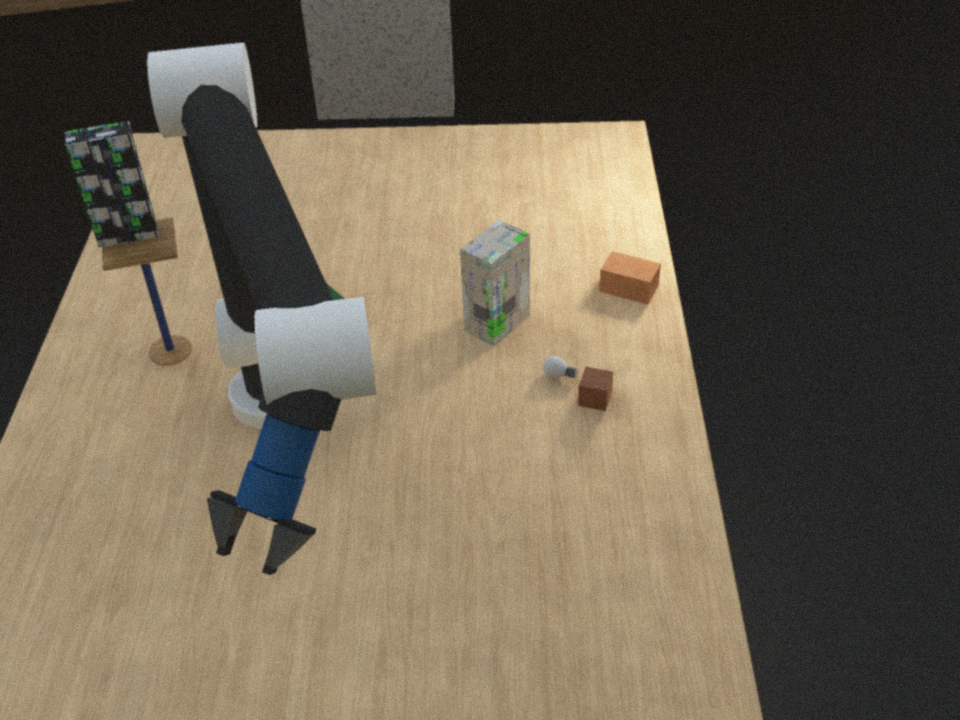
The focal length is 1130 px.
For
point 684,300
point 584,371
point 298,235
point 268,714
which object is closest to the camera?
point 298,235

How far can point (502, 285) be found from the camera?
1.742m

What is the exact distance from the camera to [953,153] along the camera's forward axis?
336.6 centimetres

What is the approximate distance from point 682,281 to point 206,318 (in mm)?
1472

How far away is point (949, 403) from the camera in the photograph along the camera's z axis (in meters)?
2.608

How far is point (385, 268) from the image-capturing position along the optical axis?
1.961 metres

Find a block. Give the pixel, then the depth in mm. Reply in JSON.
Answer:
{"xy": [595, 388], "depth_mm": 1666}

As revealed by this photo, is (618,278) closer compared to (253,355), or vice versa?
(253,355)

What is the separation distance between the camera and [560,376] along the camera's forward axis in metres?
1.733

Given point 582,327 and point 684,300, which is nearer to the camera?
point 582,327

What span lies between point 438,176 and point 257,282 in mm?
1059

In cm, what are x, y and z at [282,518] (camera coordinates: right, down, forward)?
(-19.5, 15.7, 112.0)

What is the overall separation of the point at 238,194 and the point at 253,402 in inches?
21.27

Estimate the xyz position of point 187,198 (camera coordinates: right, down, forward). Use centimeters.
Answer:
(-55.2, -30.5, 213.6)

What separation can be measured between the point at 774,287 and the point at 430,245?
4.132 feet

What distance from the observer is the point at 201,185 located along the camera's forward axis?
1395mm

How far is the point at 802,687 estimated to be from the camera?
2.085m

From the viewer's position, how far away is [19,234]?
10.521 feet
